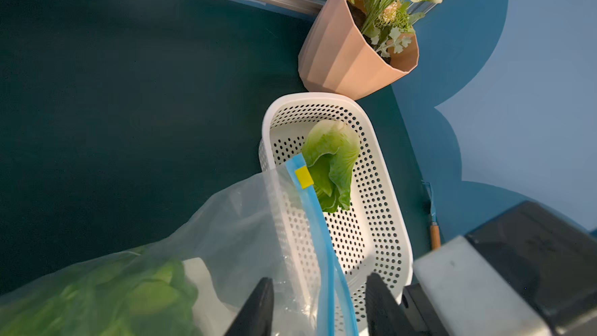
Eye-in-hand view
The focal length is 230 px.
Q1. State the lateral offset of the basket at column 371, row 245 with respect to the gripper tips. [centimeters]
A1. 10.8 cm to the right

Q2. how far in front of the tool tip is the cabbage at column 331, row 146, along the approach
[centimeters]
A2. 25.2 cm

Q3. How far does the arm still need to advance before the fingertips are even with the basket at column 371, row 245 in centimeters?
A3. 27.1 cm

Q4. what sideways move puts the gripper in line with the cabbage at column 331, row 146 in centimeters?
A4. 1.9 cm to the right

